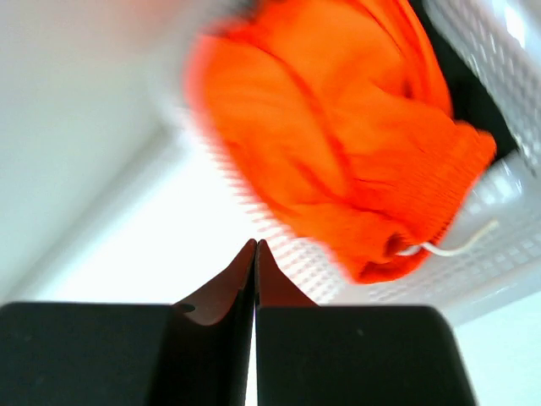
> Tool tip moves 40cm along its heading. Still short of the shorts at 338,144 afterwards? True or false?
false
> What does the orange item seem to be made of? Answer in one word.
Fabric
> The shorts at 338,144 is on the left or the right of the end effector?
right
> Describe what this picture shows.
A dark gripper points toward a pale mesh-patterned basket holding a bright orange garment with a white drawstring and something black, all on a white surface.
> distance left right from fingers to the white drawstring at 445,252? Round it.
18cm to the right
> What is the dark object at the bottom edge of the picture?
It is the gripper, with its two fingers meeting at a point.
